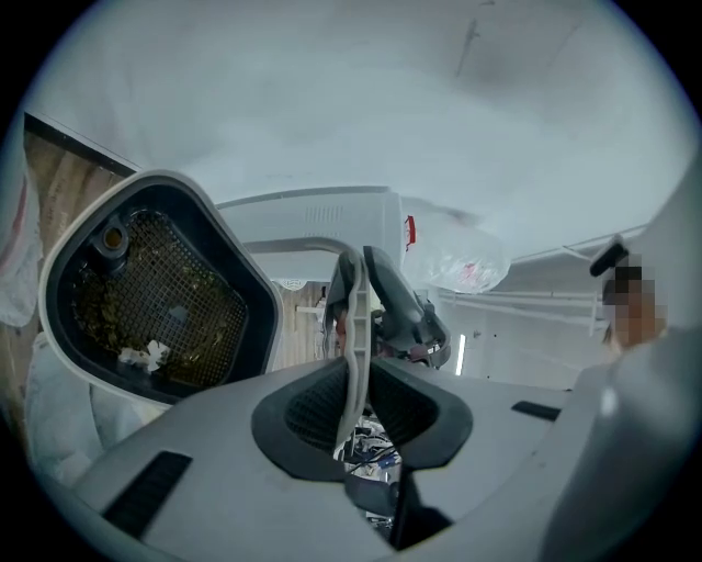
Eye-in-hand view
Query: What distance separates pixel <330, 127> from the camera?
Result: Depth: 10.2 in.
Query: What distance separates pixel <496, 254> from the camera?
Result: Depth: 20.9 in.
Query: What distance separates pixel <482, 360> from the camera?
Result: Depth: 112.7 in.
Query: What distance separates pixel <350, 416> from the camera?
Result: Depth: 3.6 in.
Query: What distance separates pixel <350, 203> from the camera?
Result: Depth: 18.6 in.
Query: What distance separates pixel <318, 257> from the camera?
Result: Depth: 18.7 in.
